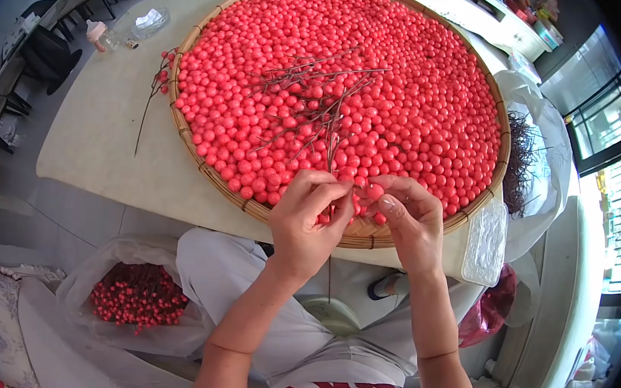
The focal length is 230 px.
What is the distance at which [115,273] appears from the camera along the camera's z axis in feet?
1.901

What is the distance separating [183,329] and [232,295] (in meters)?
0.407

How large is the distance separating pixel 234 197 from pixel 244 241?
116 millimetres

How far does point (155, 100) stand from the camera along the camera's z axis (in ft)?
1.219

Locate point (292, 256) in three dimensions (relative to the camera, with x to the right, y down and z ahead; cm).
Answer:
(-1.6, 5.8, 21.0)

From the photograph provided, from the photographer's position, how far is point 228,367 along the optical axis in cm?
23.0

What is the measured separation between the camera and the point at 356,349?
398mm

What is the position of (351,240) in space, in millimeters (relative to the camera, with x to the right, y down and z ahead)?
(51, 58, 287)

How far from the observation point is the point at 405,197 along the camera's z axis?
239 millimetres

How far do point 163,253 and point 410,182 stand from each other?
24.96 inches

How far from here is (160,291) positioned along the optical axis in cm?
60.1

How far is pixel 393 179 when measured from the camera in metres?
0.219

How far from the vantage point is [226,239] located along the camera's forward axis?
0.356 metres

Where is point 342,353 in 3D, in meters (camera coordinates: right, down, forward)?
(0.069, 0.312, 0.380)

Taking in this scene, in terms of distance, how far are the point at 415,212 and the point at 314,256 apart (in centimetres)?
11.9

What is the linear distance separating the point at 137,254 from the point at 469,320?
1.065 metres

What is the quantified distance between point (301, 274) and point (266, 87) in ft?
0.926

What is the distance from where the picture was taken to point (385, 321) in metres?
0.518
